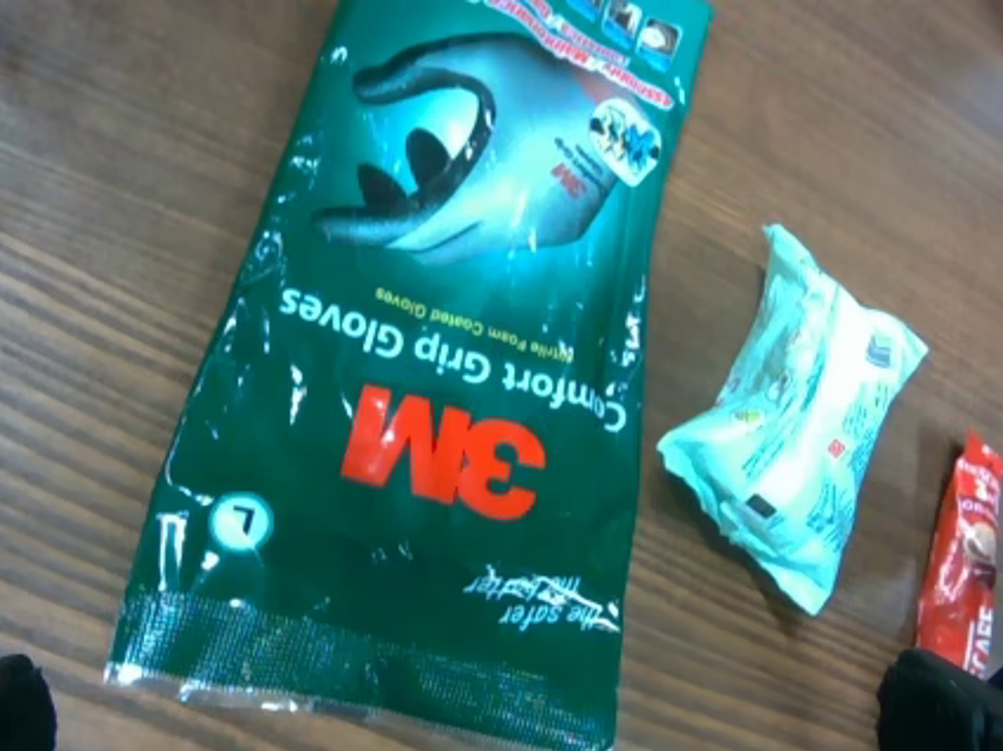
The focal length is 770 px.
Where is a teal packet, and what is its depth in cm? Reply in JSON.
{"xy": [378, 577], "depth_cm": 21.2}
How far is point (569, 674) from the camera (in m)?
0.221
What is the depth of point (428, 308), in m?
0.229
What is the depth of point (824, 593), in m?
0.253
